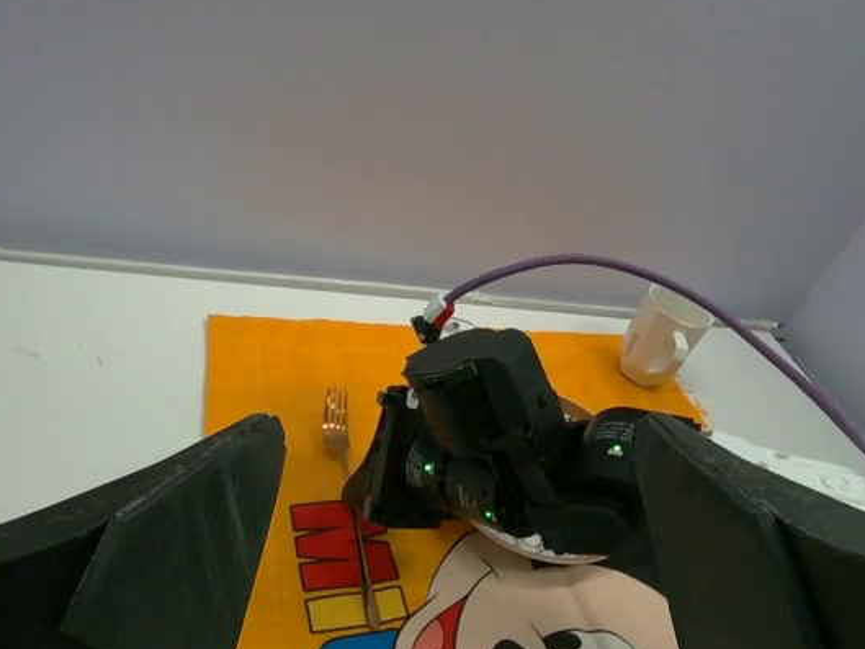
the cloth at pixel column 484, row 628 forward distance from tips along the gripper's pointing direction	6.1 centimeters
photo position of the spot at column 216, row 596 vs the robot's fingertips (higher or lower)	lower
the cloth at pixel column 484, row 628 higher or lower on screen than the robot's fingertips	lower
